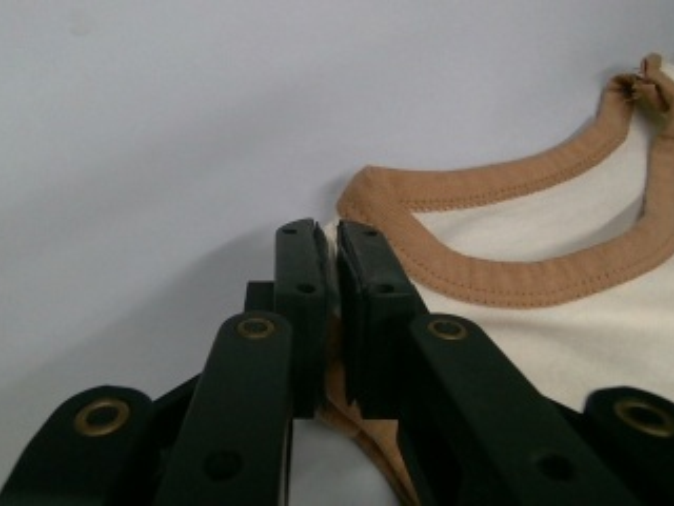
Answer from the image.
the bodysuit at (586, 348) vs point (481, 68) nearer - the bodysuit at (586, 348)
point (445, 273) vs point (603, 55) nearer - point (445, 273)
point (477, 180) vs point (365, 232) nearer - point (365, 232)
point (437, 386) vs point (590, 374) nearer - point (437, 386)
